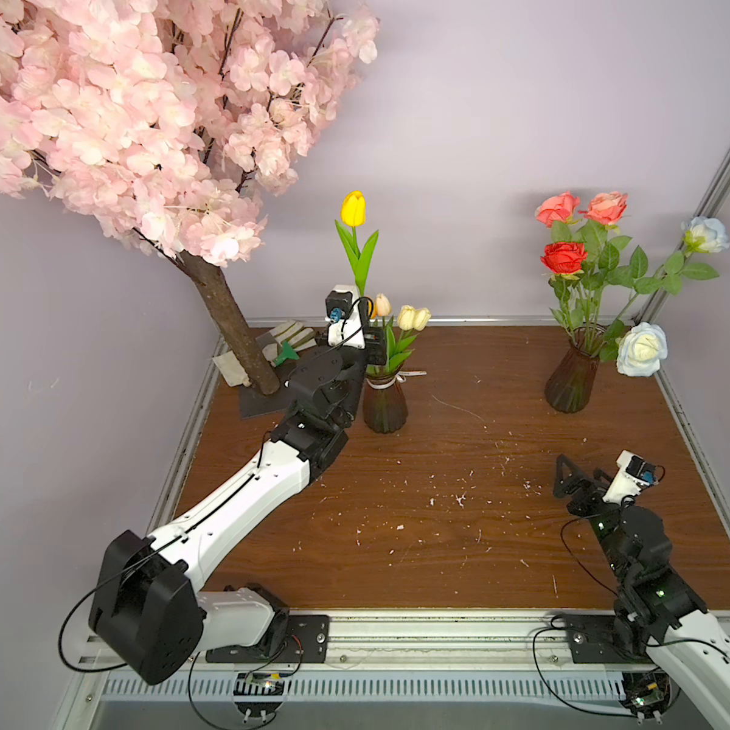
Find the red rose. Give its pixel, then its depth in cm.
(564, 260), 79.2 cm
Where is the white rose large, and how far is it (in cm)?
(639, 353), 70.6 cm
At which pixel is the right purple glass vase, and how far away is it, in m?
(570, 383), 0.975 m
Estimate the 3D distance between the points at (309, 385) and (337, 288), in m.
0.149
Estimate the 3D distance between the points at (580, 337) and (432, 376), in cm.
36.8
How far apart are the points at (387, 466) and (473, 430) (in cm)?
21.5
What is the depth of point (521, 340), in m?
1.195
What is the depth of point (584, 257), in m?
0.795
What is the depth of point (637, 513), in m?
0.637
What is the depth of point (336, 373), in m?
0.534
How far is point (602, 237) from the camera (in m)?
0.821
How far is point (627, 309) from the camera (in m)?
0.887
